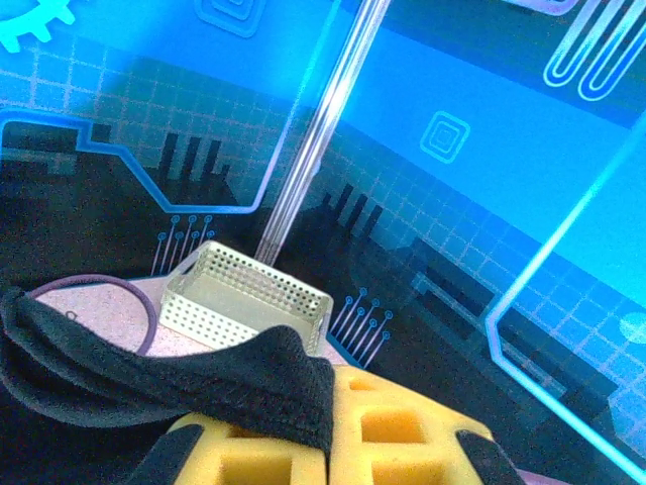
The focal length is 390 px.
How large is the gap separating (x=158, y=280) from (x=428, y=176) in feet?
1.836

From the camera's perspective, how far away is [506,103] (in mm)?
619

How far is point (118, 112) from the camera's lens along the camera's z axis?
1.899 ft

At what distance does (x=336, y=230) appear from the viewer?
86.3cm

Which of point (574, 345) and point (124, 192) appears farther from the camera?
point (124, 192)

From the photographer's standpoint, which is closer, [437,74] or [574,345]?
[574,345]

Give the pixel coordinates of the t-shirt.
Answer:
[203,369]

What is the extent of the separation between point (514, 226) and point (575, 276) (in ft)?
0.370

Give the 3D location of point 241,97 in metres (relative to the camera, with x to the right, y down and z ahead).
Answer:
(-0.146, -0.259, 0.702)

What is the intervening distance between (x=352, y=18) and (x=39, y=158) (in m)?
0.593

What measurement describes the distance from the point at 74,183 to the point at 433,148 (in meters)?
0.595

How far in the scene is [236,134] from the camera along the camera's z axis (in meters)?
0.742

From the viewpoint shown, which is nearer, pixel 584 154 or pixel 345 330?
pixel 584 154

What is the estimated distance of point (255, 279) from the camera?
84.6 centimetres

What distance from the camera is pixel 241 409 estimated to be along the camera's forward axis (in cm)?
6.9

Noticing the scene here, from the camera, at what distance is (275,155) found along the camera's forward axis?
0.836m

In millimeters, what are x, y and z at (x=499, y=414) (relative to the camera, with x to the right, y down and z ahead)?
(297, 291, 657)

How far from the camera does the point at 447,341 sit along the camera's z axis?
71.1 cm
